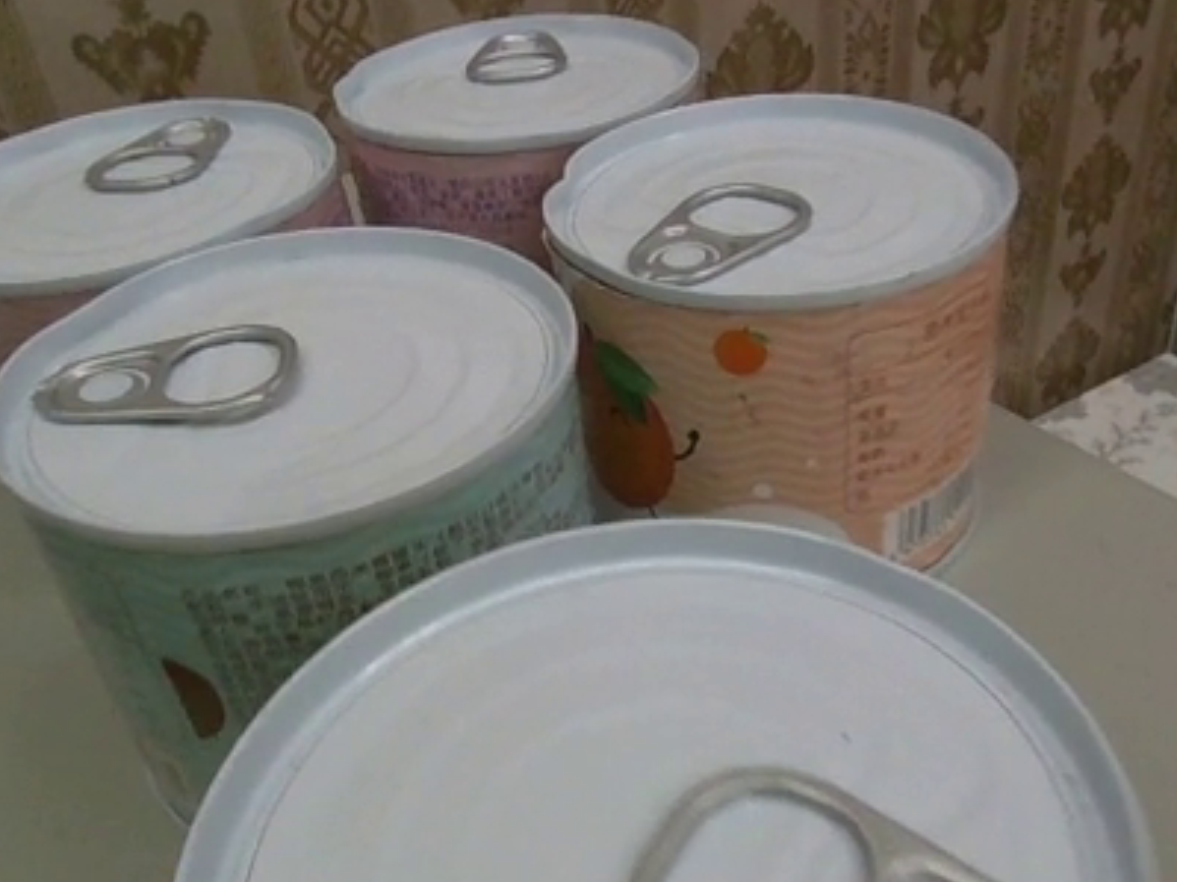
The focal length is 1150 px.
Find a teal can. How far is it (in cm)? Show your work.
Location: (284, 429)
Endpoints: (67, 604), (565, 298)
Apparent size = √((565 − 67)² + (604 − 298)²) = 584 px
Physical size ≈ 7.4 cm
Depth = focal length × physical size / apparent size = 1150 × 7.4 / 584 = 14.6 cm
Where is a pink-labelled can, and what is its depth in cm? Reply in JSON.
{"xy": [48, 216], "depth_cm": 19.4}
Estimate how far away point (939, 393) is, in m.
0.176
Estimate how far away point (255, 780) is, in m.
0.096
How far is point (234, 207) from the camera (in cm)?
19.1
